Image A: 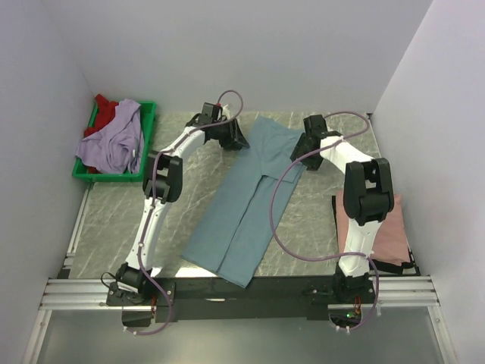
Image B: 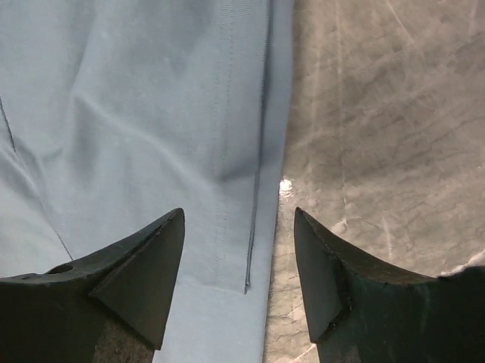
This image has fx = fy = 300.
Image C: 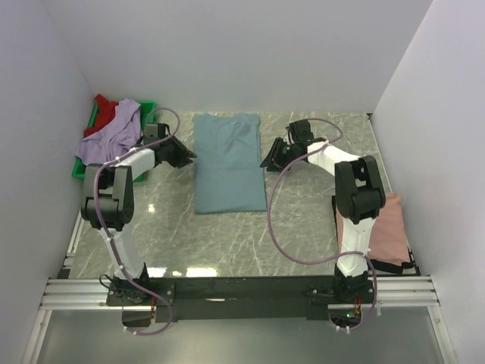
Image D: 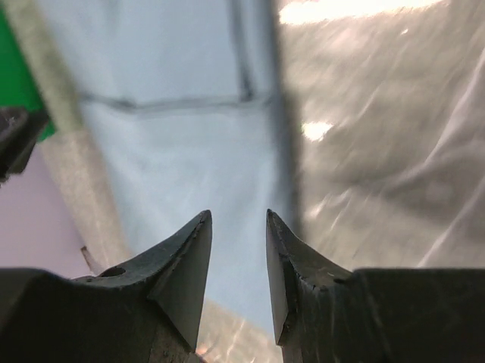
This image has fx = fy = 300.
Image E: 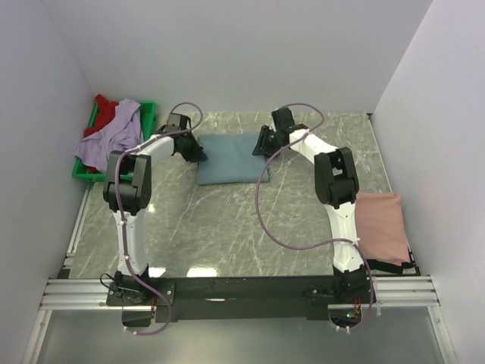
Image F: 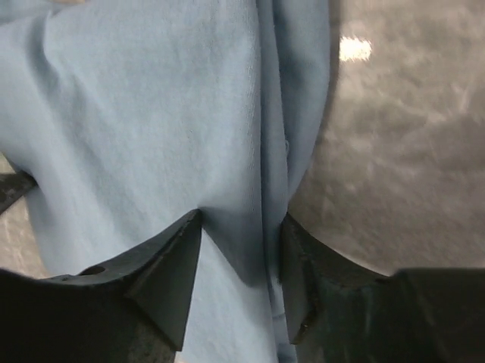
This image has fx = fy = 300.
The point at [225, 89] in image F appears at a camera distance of 122 millimeters.
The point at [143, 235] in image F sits 186 millimeters from the camera.
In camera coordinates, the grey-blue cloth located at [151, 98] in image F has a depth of 149 millimeters.
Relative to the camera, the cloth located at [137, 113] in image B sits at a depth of 175 millimeters.
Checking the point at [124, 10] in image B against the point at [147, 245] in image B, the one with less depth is the point at [147, 245] in image B.
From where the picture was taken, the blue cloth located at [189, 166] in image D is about 251 millimeters away.
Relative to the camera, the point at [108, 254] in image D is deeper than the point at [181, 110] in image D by 402 millimeters.
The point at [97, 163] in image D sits 406 millimeters from the camera.
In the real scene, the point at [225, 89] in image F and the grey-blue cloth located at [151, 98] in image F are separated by 48 millimeters, point to point.
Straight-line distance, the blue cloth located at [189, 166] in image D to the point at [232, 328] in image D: 205 millimeters.
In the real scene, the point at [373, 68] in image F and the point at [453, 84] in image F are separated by 26 millimeters, point to point.
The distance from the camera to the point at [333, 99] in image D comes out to 139 millimeters.
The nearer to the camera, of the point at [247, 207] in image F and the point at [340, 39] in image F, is the point at [340, 39] in image F.
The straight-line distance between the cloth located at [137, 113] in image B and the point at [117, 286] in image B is 124 millimeters.
